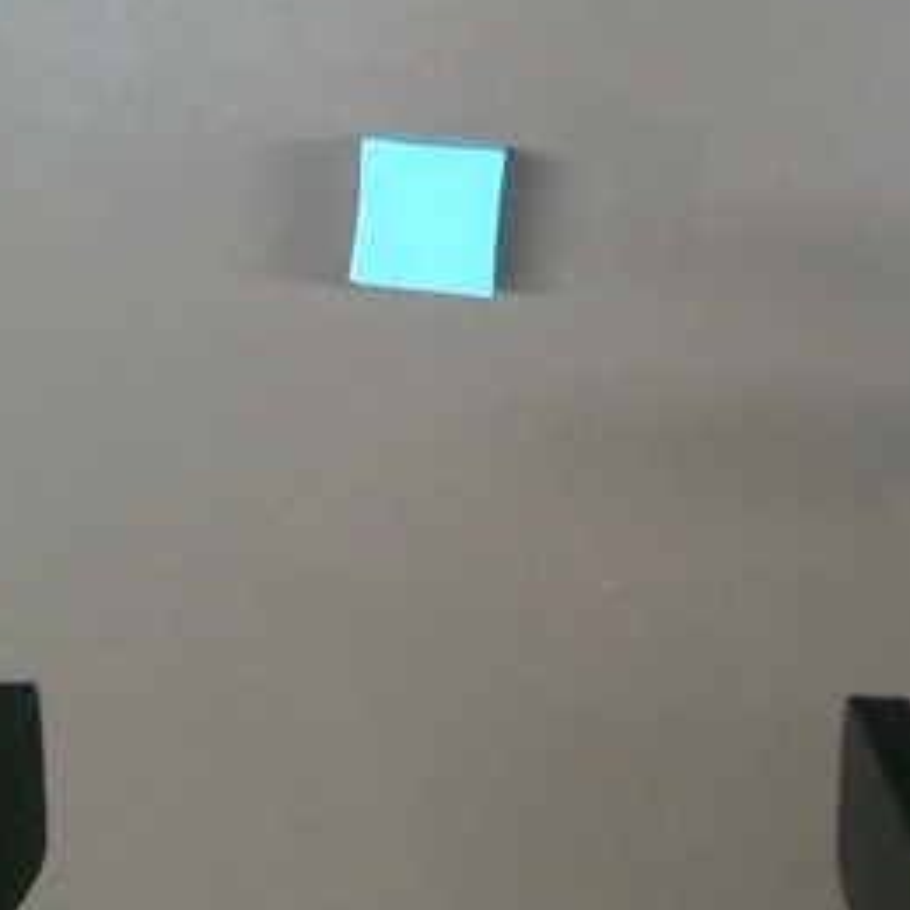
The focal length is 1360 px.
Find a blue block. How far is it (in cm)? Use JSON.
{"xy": [428, 218], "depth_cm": 55.2}
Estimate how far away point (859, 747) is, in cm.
14.0
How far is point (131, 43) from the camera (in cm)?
59.8
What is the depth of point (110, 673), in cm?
62.6
